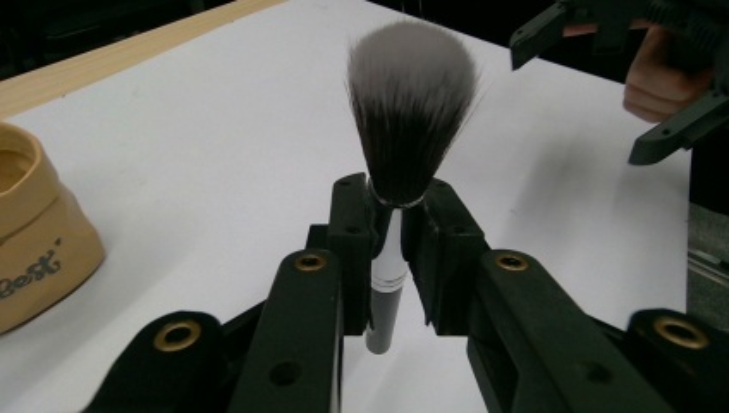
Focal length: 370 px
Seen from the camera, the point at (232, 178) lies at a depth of 27.7 cm.
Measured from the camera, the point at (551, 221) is 28.2 cm away.
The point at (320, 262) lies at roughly 7.4 cm from the camera.
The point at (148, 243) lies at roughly 23.2 cm from the camera.
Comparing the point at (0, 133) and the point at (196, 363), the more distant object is the point at (0, 133).
